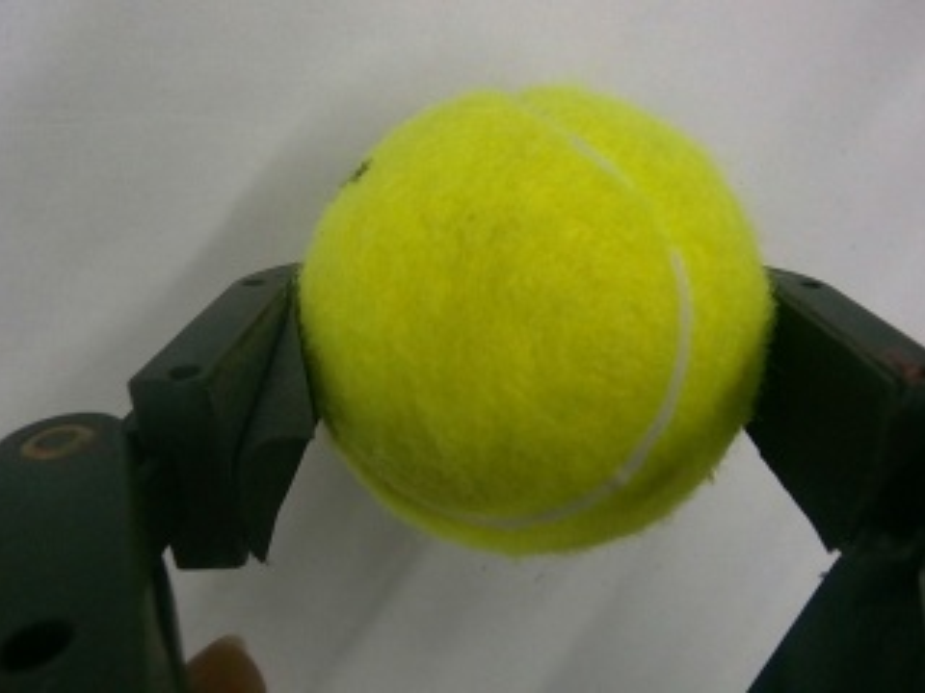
width (the fuzzy yellow-green tennis ball) = 0.057 m
the fuzzy yellow-green tennis ball depth = 0.060 m
